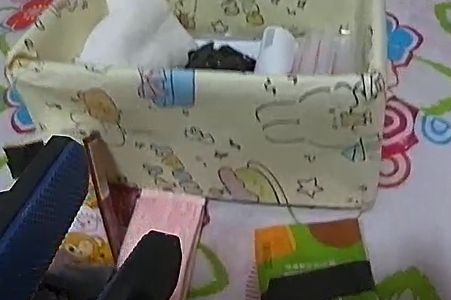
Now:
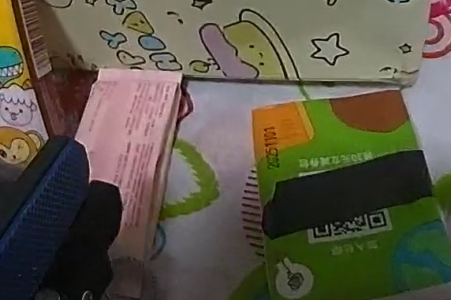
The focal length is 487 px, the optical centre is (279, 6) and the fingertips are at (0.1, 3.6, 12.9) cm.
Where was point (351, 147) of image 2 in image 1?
[321, 257]
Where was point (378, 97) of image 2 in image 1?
[341, 223]
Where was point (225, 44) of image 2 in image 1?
[236, 180]
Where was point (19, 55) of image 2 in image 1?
[88, 184]
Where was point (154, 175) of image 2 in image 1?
[185, 269]
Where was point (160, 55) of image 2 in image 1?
[187, 183]
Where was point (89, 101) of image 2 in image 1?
[135, 213]
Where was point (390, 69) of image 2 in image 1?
[353, 200]
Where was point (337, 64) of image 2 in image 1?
[315, 196]
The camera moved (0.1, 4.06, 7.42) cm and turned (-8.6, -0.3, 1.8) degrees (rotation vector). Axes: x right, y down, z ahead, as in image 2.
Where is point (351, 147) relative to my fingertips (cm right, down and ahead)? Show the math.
Same point in image 1: (321, 257)
Lens distortion: too large to triangulate
Depth ≈ 14.5 cm
Right of the camera ≈ 2.2 cm
Down from the camera ≈ 4.4 cm
From the fingertips = (right, down, depth) - fingertips = (2.2, 4.4, 14.5) - (0.1, 3.6, 12.9) = (2.1, 0.8, 1.6) cm
If I closed now, would that point be between the fingertips? maybe
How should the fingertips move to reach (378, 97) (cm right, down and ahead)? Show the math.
Same point in image 1: (341, 223)
Lens distortion: too large to triangulate
Depth ≈ 16.0 cm
Right of the camera = (x - centre x) * depth / focal length = (378 - 279) * 16.0 / 487 = 3.3 cm
Down from the camera = (y - centre y) * depth / focal length = (97 - 6) * 16.0 / 487 = 3.0 cm
From the fingertips = (right, down, depth) - fingertips = (3.3, 3.0, 16.0) - (0.1, 3.6, 12.9) = (3.2, -0.6, 3.1) cm
If I closed now, would that point be between the fingertips? no
